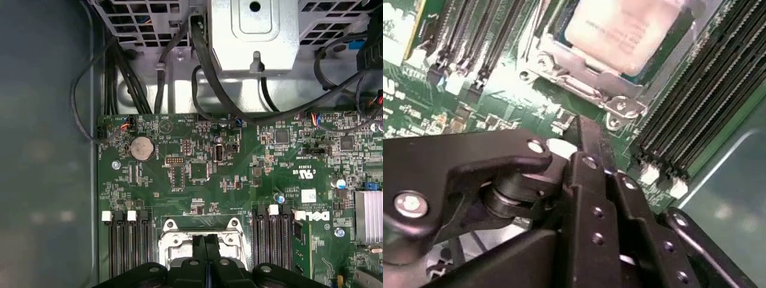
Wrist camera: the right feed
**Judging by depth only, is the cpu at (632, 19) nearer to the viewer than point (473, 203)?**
no

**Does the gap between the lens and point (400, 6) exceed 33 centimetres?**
no

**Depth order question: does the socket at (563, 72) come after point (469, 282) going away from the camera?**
yes

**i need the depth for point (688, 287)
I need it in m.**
0.081 metres

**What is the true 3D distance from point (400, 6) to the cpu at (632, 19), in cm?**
11.1 centimetres

